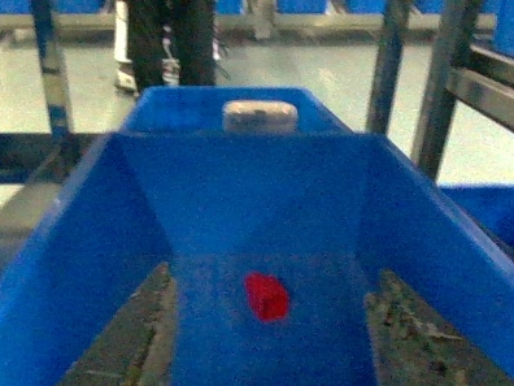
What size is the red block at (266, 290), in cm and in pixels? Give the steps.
Physical span ≈ 5.8 cm
Edge pixels: (263, 273), (273, 322)
Apparent span = sqrt((273 - 263)^2 + (322 - 273)^2) = 50 px
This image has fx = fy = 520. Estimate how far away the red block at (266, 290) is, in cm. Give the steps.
Depth = focal length * physical span / apparent span = 520 * 5.8 / 50 = 60.3 cm
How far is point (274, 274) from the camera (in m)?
0.661
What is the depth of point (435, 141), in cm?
97.1
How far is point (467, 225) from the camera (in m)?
0.429
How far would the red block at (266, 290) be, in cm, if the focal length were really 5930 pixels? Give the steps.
Depth = focal length * physical span / apparent span = 5930 * 5.8 / 50 = 687.9 cm
